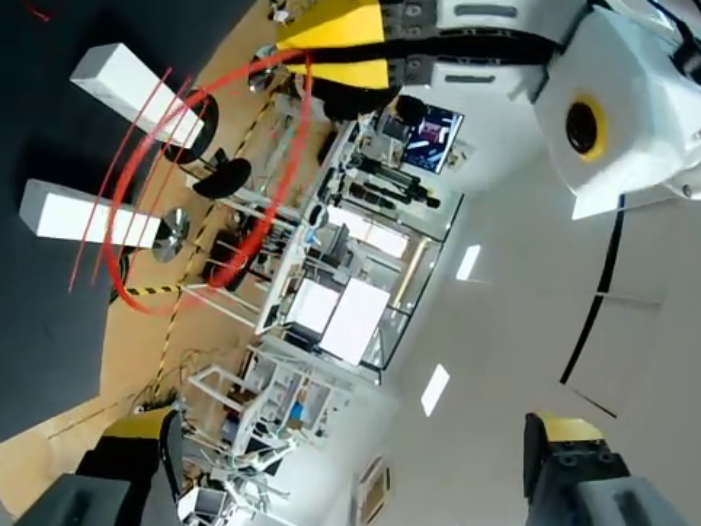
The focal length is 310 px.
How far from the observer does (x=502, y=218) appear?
4.014 metres

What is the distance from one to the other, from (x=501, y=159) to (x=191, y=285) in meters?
4.248

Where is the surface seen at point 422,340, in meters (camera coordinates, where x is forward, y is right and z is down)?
(5.214, 1.279, 1.370)

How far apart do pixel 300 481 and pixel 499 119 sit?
21.300 ft

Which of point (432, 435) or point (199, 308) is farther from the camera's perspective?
point (432, 435)

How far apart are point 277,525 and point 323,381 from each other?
350.5cm

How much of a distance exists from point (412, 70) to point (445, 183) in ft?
21.251

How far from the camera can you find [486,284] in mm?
3639

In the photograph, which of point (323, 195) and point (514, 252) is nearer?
point (323, 195)

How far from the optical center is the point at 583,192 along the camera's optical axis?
10.4 centimetres

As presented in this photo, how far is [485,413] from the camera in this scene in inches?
85.52

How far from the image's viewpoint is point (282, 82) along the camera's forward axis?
2.153 m

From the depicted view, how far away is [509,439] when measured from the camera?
164.9cm

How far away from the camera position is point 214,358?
10.565 ft

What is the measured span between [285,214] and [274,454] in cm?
203.4

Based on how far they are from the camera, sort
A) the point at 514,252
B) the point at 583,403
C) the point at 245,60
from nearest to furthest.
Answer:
the point at 583,403 → the point at 245,60 → the point at 514,252

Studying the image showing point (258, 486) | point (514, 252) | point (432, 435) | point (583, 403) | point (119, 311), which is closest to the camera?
point (583, 403)

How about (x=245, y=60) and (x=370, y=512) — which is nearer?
(x=245, y=60)

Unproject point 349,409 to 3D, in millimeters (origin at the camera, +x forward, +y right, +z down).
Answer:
(4617, -16, 2383)

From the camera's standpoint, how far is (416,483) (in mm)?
2531

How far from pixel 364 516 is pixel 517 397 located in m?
2.882

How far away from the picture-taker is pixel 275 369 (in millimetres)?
4396

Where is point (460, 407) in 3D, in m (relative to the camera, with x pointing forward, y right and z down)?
(2.669, 1.098, 1.426)
